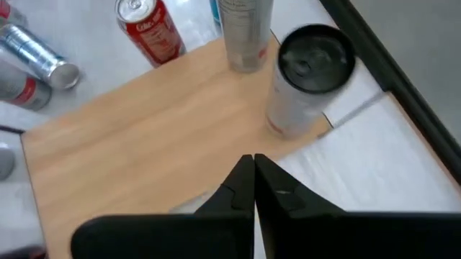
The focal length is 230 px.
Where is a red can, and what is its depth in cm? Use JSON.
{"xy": [146, 24], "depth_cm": 28.6}
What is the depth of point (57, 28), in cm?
43.8
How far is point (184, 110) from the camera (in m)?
0.330
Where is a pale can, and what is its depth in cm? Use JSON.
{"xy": [245, 14], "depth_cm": 22.2}
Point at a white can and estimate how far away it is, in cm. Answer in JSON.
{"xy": [315, 57], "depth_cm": 16.9}
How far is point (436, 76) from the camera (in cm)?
34.6
